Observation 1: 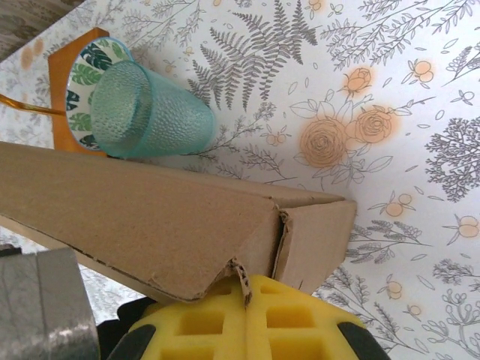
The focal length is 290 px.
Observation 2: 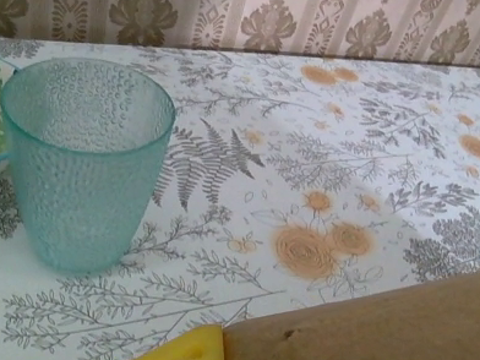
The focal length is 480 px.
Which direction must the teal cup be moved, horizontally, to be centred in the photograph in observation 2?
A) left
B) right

B) right

